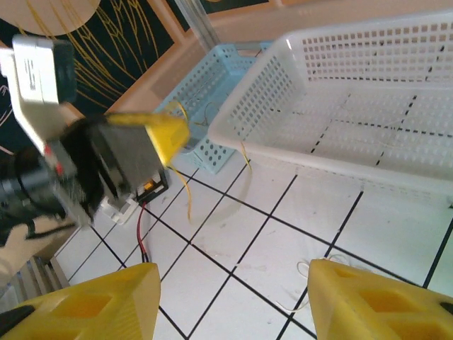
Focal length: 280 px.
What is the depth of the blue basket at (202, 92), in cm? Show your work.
Actual size: about 22.8 cm
Edges: (190, 136), (254, 57)
Apparent size = sqrt((254 - 190)^2 + (136 - 57)^2) = 102 px
Depth = focal length * actual size / apparent size = 280 * 22.8 / 102 = 62.6 cm
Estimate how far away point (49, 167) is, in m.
0.185
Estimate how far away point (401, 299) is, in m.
0.067
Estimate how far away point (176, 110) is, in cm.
64.6
